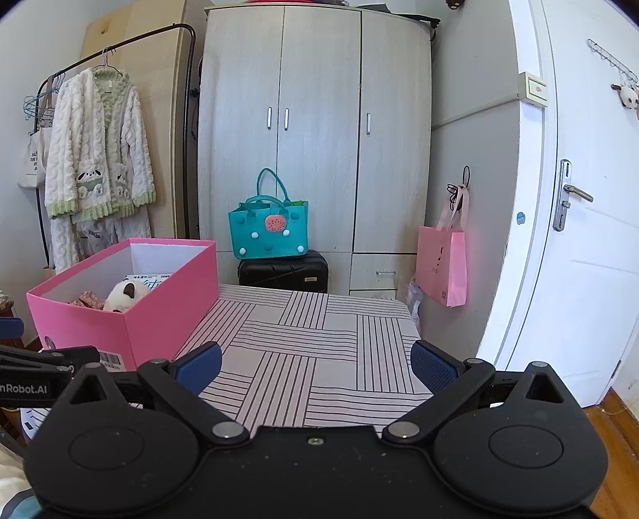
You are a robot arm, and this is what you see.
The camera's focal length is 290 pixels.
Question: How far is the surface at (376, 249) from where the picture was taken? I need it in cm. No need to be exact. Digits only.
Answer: 137

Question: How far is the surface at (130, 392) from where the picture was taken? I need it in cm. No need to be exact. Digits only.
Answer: 7

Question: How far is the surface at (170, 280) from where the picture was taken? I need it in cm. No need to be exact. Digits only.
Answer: 35

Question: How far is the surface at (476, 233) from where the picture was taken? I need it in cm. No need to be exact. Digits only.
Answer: 89

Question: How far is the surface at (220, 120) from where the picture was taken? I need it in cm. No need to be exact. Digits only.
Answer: 110

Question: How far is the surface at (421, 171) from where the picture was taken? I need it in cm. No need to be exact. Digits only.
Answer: 125

